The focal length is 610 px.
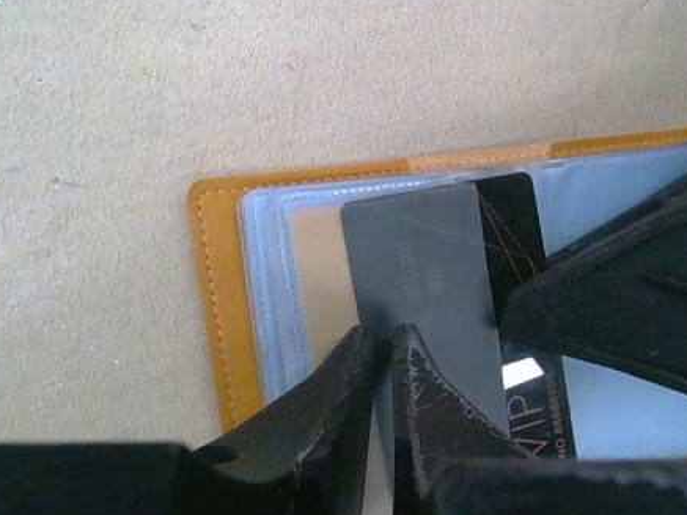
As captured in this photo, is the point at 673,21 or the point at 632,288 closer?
the point at 632,288

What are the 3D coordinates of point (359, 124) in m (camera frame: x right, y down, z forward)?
(0.004, -0.036, 0.164)

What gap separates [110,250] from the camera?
0.506 feet

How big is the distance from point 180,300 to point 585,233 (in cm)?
11.4

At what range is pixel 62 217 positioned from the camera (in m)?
0.15

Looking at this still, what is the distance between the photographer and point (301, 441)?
0.262 feet

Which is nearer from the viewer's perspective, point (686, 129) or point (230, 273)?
point (230, 273)

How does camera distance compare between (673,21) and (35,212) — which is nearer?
(35,212)

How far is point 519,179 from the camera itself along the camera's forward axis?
17.0 centimetres

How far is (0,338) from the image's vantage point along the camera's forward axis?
151mm

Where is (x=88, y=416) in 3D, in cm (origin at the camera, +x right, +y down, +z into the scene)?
(-6.1, 3.8, 15.5)

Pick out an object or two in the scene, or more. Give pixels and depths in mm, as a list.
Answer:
- grey credit card (423,264): 165 mm
- card holder (216,311): 159 mm

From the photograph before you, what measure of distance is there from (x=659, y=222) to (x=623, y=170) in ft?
0.16

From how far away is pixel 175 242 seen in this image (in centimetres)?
15.7

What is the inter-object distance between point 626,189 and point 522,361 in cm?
6.2

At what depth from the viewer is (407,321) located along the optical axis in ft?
0.54

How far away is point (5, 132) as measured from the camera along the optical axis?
0.15 meters

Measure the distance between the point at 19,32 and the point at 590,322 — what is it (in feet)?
0.50
